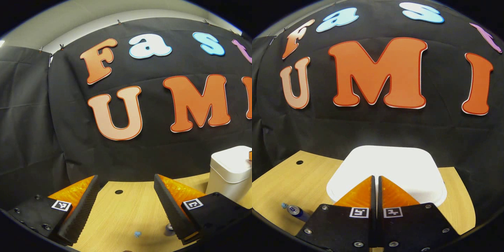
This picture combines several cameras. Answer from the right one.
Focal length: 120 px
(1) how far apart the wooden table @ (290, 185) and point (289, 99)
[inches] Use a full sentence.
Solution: The Euclidean distance from the wooden table @ (290, 185) to point (289, 99) measures 21.3 in.
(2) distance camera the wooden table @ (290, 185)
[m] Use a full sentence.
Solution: In camera coordinates, the wooden table @ (290, 185) has a depth of 0.354 m.
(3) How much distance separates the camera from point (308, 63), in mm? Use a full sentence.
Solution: Point (308, 63) lies at roughly 355 mm from the camera.
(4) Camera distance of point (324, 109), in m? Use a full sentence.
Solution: In camera coordinates, point (324, 109) has a depth of 0.461 m.
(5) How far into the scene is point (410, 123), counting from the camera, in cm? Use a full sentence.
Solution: Point (410, 123) has a depth from the camera of 40.4 cm.
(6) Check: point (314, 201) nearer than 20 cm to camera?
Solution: no
